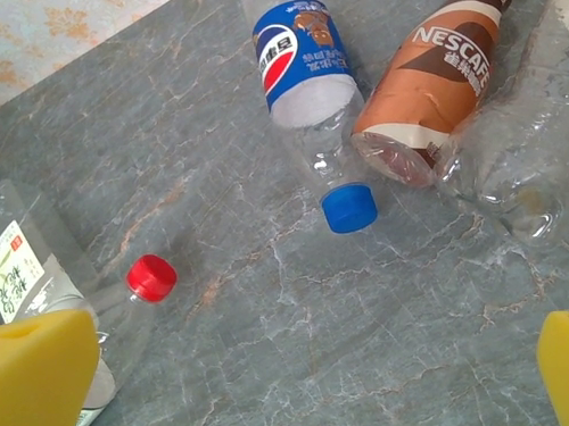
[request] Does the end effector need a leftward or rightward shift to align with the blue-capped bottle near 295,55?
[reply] Pretty sure it's left.
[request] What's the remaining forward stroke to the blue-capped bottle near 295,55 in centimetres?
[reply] Approximately 23.0 cm.
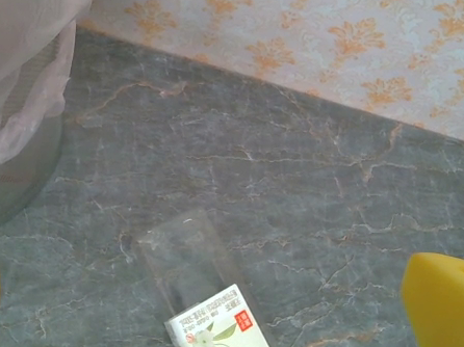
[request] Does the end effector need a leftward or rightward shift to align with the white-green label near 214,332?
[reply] Pretty sure it's right.
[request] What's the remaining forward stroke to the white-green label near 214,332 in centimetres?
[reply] Approximately 13.4 cm.
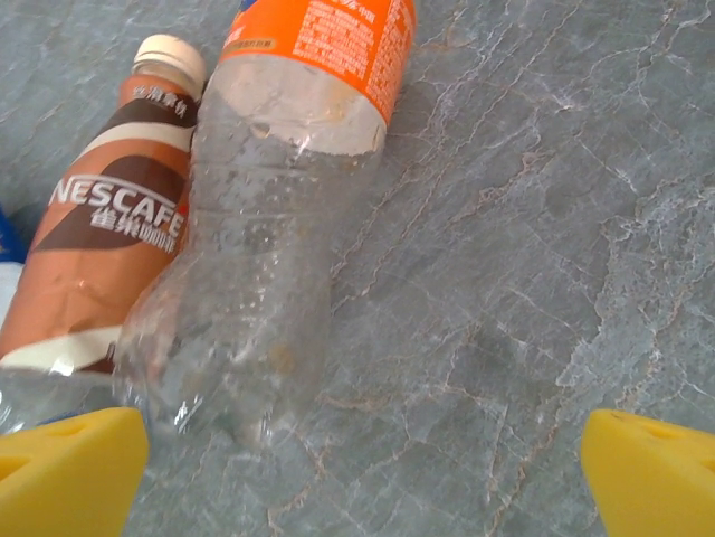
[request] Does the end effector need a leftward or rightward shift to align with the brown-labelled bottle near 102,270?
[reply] Pretty sure it's left.
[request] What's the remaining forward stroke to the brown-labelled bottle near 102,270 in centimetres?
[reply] Approximately 7.3 cm.
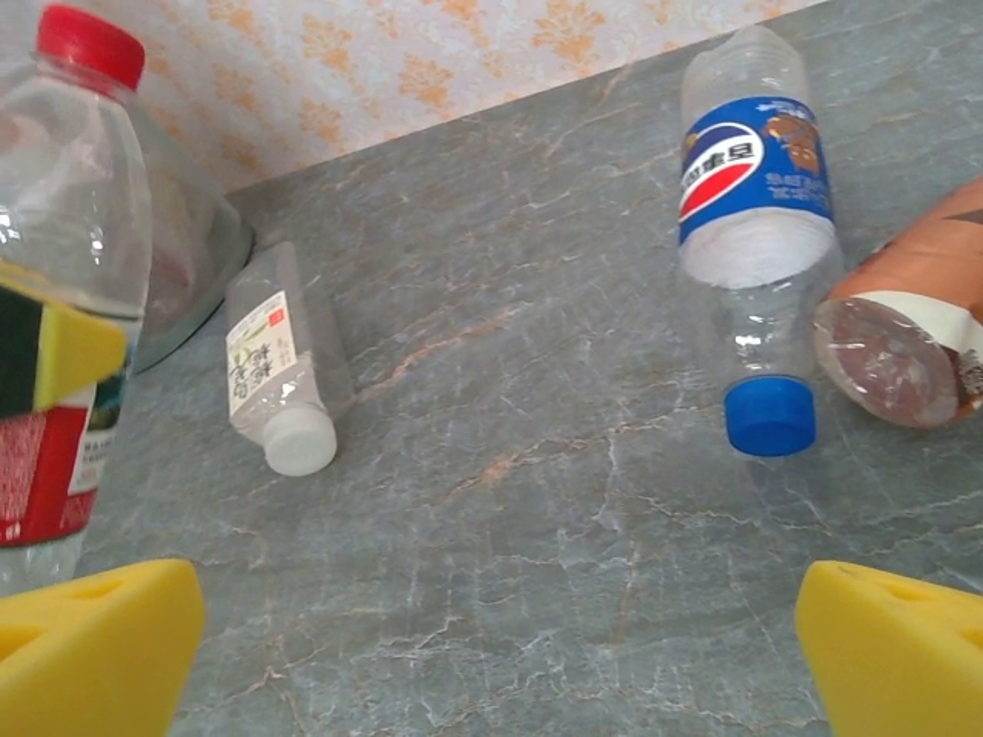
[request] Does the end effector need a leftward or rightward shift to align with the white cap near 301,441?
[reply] Pretty sure it's left.
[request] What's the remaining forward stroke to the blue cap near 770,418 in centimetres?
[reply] Approximately 10.8 cm.
